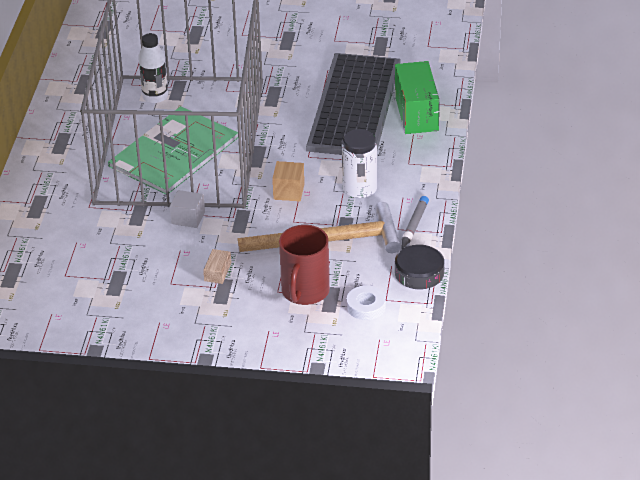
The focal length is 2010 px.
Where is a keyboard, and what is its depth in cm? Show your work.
Location: (352, 100)
Edge pixels: (321, 96), (386, 113)
Size in the image = sqrt((386 - 321)^2 + (113 - 96)^2) = 67 px
True size: about 13.1 cm
Depth = focal length * true size / size in the image = 2010 * 13.1 / 67 = 393.0 cm
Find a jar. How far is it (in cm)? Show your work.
Location: (359, 163)
Edge pixels: (359, 129), (359, 197)
Size in the image = 197 - 129 = 68 px
True size: about 12.4 cm
Depth = focal length * true size / size in the image = 2010 * 12.4 / 68 = 366.5 cm
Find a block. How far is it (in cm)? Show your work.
Location: (217, 266)
Edge pixels: (211, 281), (223, 251)
Size in the image = sqrt((223 - 211)^2 + (281 - 251)^2) = 32 px
True size: about 5.8 cm
Depth = focal length * true size / size in the image = 2010 * 5.8 / 32 = 364.3 cm
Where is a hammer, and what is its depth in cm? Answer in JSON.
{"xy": [338, 233], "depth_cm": 351.8}
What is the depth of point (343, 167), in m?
3.593
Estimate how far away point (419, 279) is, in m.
3.413
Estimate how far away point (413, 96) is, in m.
3.724
